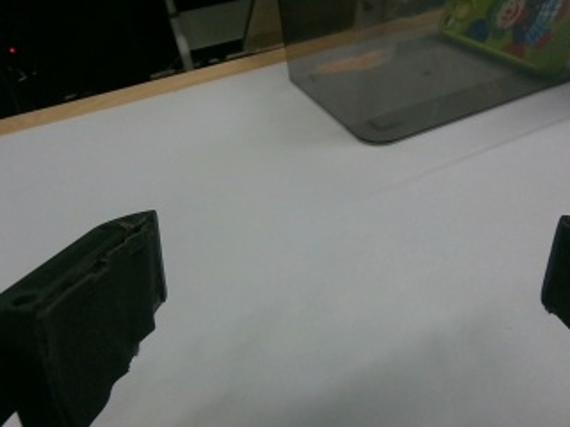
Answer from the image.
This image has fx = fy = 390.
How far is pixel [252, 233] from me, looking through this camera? 22 centimeters
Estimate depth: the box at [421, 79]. 25 centimeters
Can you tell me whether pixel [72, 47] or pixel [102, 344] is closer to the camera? pixel [102, 344]
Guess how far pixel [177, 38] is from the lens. 150 centimeters
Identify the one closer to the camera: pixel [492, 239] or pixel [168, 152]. pixel [492, 239]
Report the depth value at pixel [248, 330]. 18 centimeters
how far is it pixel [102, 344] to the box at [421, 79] 24 centimeters
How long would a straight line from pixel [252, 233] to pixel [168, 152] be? 12 centimeters
